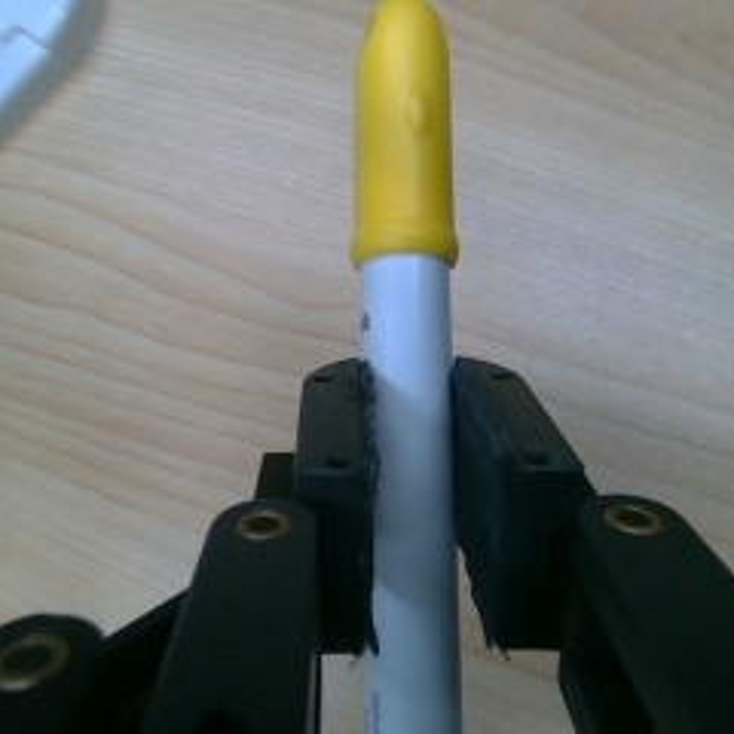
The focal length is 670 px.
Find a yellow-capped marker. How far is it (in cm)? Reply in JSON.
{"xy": [405, 139], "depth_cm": 10.2}
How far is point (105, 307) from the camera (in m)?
0.193
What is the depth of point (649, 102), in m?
0.187
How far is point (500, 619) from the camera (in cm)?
7.6
